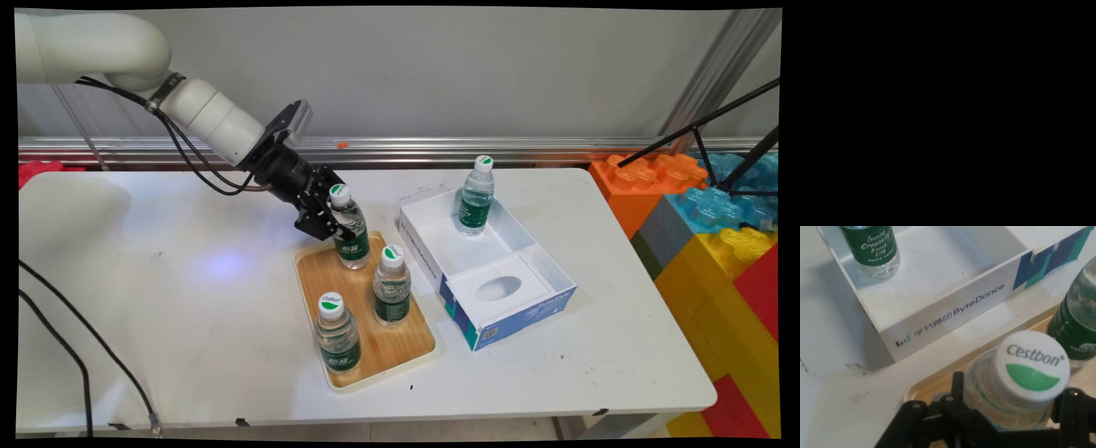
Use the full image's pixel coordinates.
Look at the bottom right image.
camera-to-pixel (971, 262) distance:
41 centimetres.
d(pixel (835, 248), pixel (957, 300)):
21 centimetres.
distance from camera to pixel (829, 291):
40 centimetres.
pixel (1080, 259) depth (from camera):
41 centimetres.
measured depth of pixel (835, 248):
40 centimetres.
pixel (929, 326) depth value:
32 centimetres.
pixel (923, 234) depth estimate:
44 centimetres.
